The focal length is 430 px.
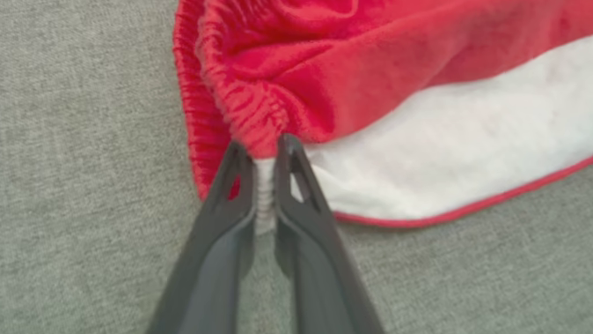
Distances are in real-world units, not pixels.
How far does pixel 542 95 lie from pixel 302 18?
0.260 feet

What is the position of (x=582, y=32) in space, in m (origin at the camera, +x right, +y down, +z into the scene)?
(0.090, -0.043, 0.140)

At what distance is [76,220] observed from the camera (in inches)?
4.33

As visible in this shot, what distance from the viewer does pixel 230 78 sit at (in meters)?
0.107

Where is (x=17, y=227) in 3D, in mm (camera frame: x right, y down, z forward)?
(-72, 16, 106)

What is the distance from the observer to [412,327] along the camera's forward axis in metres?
0.126

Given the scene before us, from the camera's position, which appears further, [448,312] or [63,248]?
[448,312]

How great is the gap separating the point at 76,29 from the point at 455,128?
124mm

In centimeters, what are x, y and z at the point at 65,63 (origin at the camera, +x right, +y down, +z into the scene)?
(-7.2, -3.2, 12.5)

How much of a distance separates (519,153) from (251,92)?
0.085m

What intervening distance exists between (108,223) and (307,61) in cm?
6.9

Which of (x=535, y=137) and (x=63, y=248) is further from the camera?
(x=535, y=137)

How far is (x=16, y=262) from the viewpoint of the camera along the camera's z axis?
103 mm

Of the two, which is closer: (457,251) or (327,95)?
(327,95)

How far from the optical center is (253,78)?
0.367 feet

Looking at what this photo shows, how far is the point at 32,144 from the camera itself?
0.114 meters

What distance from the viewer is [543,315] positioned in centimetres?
14.0

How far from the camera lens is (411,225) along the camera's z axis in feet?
0.435

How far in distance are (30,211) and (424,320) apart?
0.366 ft

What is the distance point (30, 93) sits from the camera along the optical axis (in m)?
0.119

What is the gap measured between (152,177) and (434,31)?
0.087 metres
